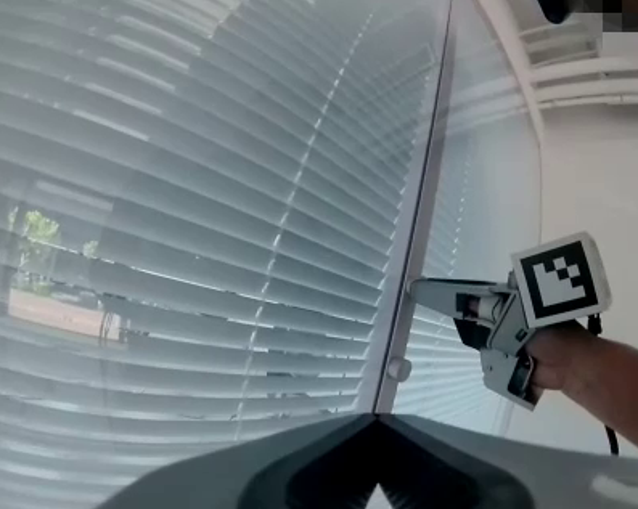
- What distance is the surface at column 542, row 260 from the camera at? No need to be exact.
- 13 centimetres
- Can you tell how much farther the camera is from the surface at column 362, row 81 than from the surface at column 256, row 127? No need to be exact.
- 7 centimetres
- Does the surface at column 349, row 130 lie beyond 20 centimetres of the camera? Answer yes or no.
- Yes
